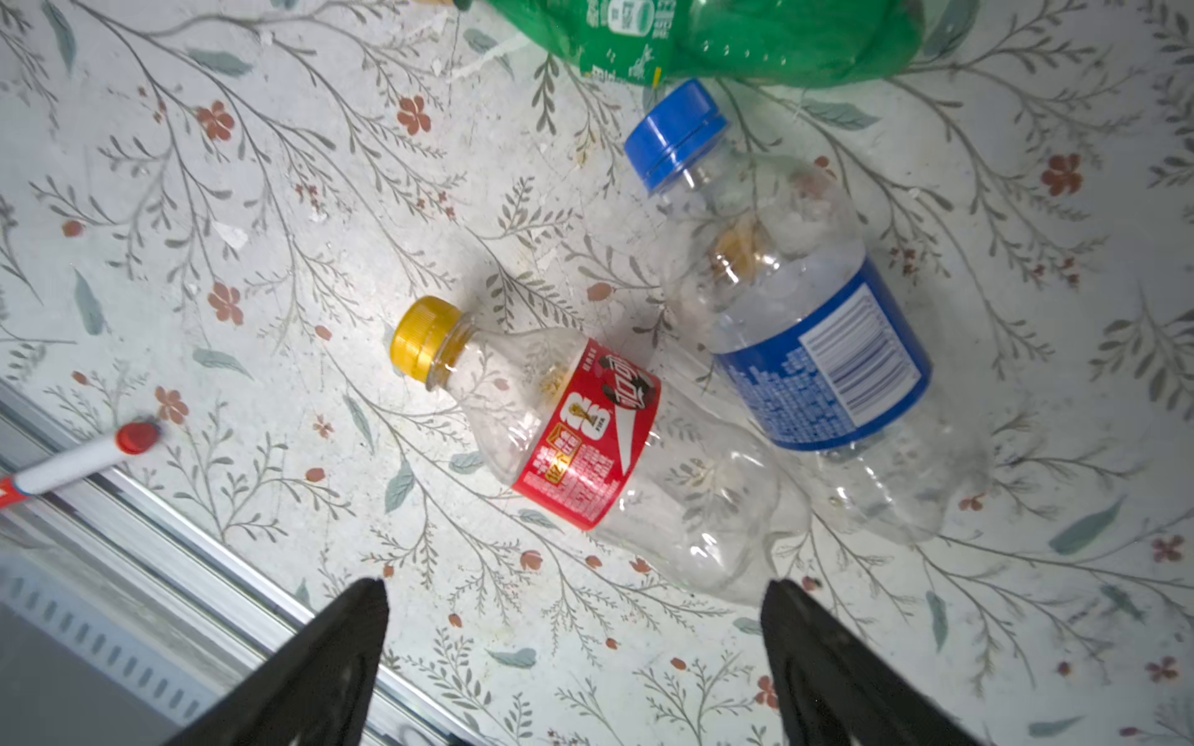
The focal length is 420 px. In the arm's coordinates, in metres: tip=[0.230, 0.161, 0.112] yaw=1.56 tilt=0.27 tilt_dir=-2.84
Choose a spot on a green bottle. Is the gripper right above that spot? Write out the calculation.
Green bottle: at (793, 42)
Going straight down, the gripper lands at: (582, 499)
Offset right in the image ≈ 0.061 m
Offset up in the image ≈ 0.130 m
Image right, in the arm's axes = (cos(yaw), sin(yaw)) = (cos(1.56), sin(1.56)) = (0.011, 1.000)
Image up, in the arm's axes = (-sin(yaw), cos(yaw)) = (-1.000, 0.011)
Move = offset right × image right + offset up × image up = 0.061 × (0.011, 1.000) + 0.130 × (-1.000, 0.011) = (-0.129, 0.062) m
Goal = tip + move = (0.230, 0.161) + (-0.129, 0.062) = (0.101, 0.223) m
Distance to move = √((-0.129)² + 0.062²) = 0.143 m
Lined up (within 0.02 m)? 0.143 ≥ 0.02, so no
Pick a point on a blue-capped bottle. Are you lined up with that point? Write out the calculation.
Blue-capped bottle: at (777, 293)
Going straight down, the gripper lands at: (582, 499)
Offset right in the image ≈ 0.056 m
Offset up in the image ≈ 0.063 m
Image right, in the arm's axes = (cos(yaw), sin(yaw)) = (cos(1.56), sin(1.56)) = (0.011, 1.000)
Image up, in the arm's axes = (-sin(yaw), cos(yaw)) = (-1.000, 0.011)
Move = offset right × image right + offset up × image up = 0.056 × (0.011, 1.000) + 0.063 × (-1.000, 0.011) = (-0.062, 0.057) m
Goal = tip + move = (0.230, 0.161) + (-0.062, 0.057) = (0.168, 0.218) m
Distance to move = √((-0.062)² + 0.057²) = 0.084 m
Lined up (within 0.02 m)? 0.084 ≥ 0.02, so no
